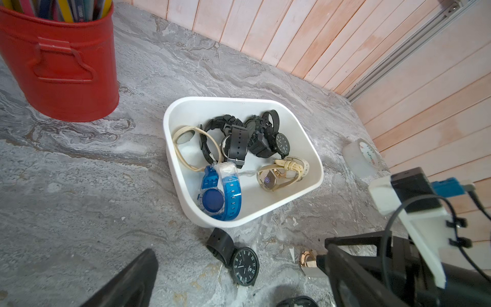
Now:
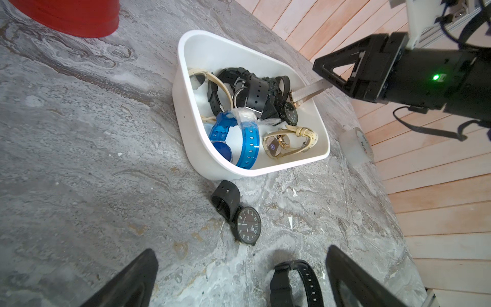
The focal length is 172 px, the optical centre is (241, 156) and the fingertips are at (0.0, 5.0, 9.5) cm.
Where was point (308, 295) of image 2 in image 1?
out of view
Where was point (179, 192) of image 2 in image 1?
[176, 243]
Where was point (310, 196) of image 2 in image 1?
[312, 221]
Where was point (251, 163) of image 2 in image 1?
[237, 212]
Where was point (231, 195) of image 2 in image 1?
[222, 243]
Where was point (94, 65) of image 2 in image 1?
[100, 142]
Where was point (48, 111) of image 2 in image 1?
[64, 193]
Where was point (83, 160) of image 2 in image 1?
[92, 230]
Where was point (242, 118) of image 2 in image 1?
[222, 174]
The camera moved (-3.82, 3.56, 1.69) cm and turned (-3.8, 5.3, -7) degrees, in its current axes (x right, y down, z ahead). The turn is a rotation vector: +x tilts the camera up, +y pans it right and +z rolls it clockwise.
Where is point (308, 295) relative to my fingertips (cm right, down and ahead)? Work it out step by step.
Same point in image 1: out of view, so can't triangulate
Depth by eye ≈ 22.3 cm
Right of the camera ≈ 8.7 cm
Down from the camera ≈ 16.9 cm
From the fingertips = (right, down, depth) − fingertips = (8.7, 16.9, 22.3) − (0.0, 5.0, 9.5) = (8.7, 11.9, 12.8) cm
Between the fingers? no
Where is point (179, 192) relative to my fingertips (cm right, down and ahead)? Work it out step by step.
Same point in image 1: (176, 243)
Lens distortion: small, but non-square pixels can throw off triangulation
Depth by eye ≈ 18.0 cm
Right of the camera ≈ -6.5 cm
Down from the camera ≈ 3.4 cm
From the fingertips = (right, down, depth) − fingertips = (-6.5, 3.4, 18.0) − (0.0, 5.0, 9.5) = (-6.5, -1.6, 8.5) cm
Between the fingers? no
